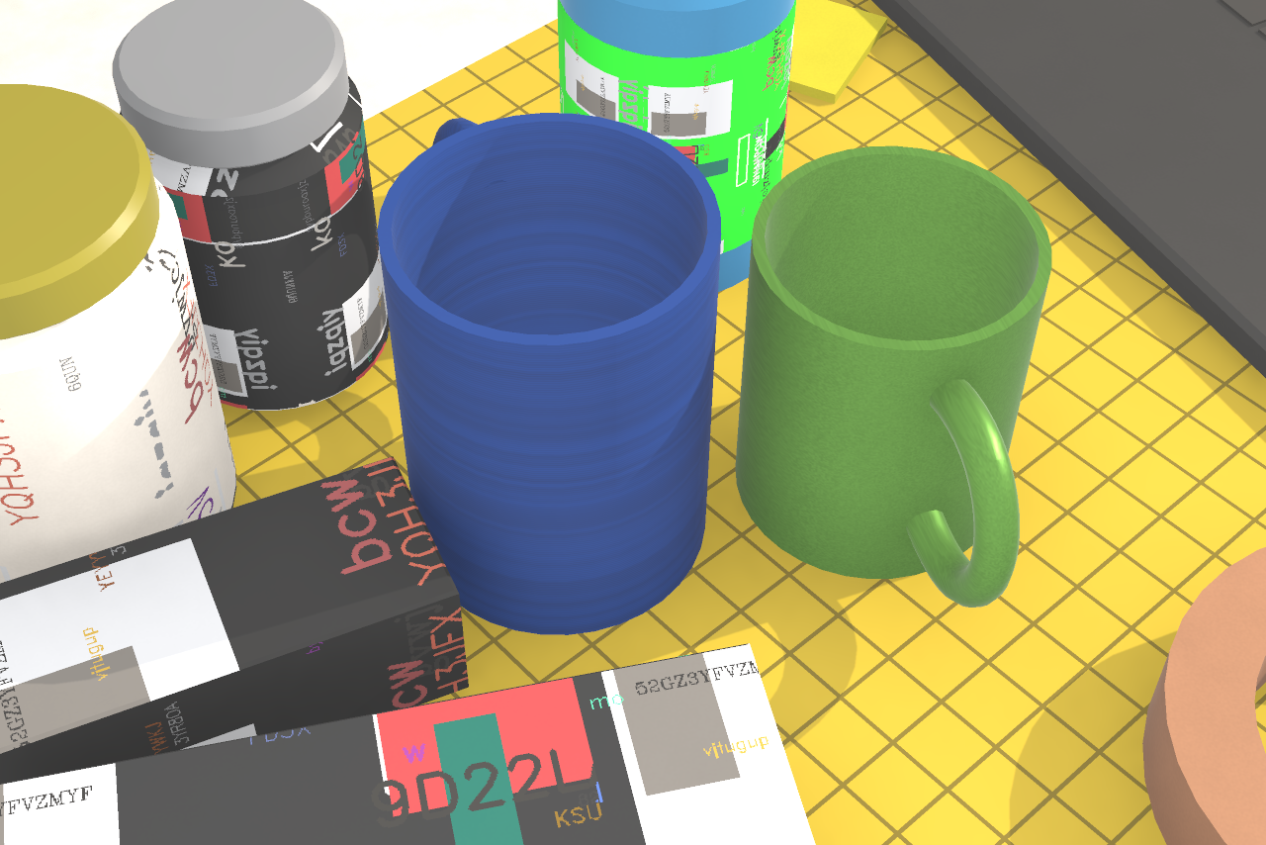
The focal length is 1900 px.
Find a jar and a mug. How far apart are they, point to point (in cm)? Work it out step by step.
Jar: pixel (263, 190), depth ≈ 45.2 cm
Mug: pixel (887, 407), depth ≈ 43.1 cm
Gap across the image ≈ 15.4 cm
Depth gap = 45.2 - 43.1 = 2.1 cm
Straight-line distance = sqrt(gap across the image^2 + depth gap^2) = sqrt(15.4^2 + 2.1^2) = 15.5 cm
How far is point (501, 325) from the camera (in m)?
0.483
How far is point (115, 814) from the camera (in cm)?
38.2
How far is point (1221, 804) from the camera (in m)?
0.408
